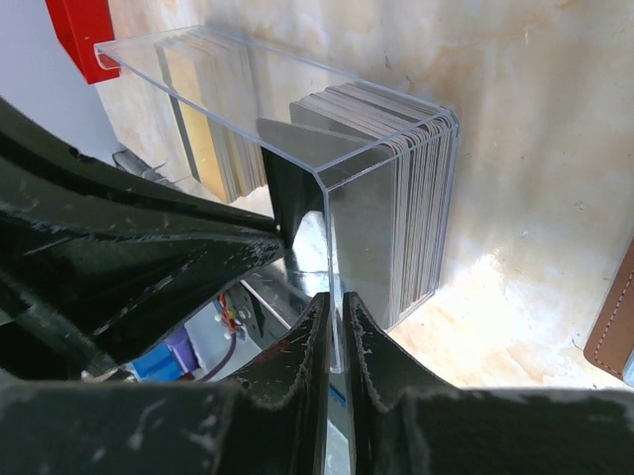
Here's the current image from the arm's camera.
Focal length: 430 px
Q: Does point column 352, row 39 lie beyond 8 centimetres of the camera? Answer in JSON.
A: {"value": true}
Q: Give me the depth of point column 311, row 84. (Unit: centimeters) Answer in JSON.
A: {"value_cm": 19.3}
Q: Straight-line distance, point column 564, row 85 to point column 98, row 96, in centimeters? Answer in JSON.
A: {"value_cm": 66.2}
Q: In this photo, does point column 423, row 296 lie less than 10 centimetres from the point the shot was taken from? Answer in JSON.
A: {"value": false}
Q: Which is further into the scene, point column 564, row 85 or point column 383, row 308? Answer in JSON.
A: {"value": "point column 383, row 308"}
